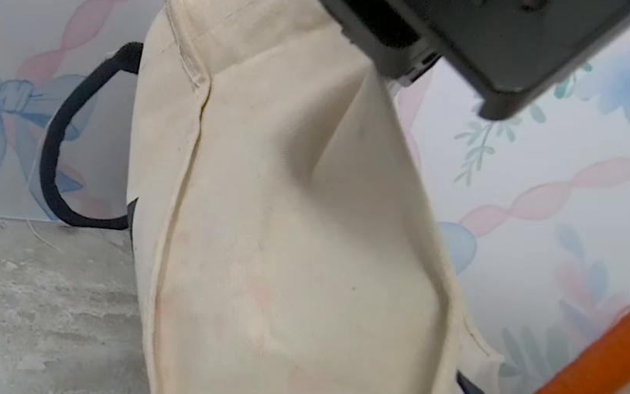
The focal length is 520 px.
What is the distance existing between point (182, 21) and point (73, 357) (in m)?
0.197

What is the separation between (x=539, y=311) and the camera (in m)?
0.521

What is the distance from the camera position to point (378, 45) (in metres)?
0.152

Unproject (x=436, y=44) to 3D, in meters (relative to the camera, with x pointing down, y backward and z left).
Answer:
(-0.032, -0.132, -0.026)

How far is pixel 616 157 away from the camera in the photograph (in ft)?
1.660

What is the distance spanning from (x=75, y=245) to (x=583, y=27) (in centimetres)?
34.4

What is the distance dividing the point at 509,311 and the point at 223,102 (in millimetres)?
379

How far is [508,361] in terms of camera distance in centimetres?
52.9

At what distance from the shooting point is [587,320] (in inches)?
19.65

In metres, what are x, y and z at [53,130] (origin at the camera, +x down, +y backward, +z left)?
(-0.050, -0.382, 0.208)

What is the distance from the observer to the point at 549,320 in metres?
0.515

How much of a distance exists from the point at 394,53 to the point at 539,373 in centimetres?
44.1

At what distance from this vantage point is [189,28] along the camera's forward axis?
288 mm

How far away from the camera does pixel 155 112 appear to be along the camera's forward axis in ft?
0.907

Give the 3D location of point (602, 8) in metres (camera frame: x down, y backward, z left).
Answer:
(-0.035, -0.124, -0.056)

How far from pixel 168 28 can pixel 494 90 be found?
222mm

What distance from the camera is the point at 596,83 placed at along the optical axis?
0.522 m

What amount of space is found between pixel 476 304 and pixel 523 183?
117 millimetres
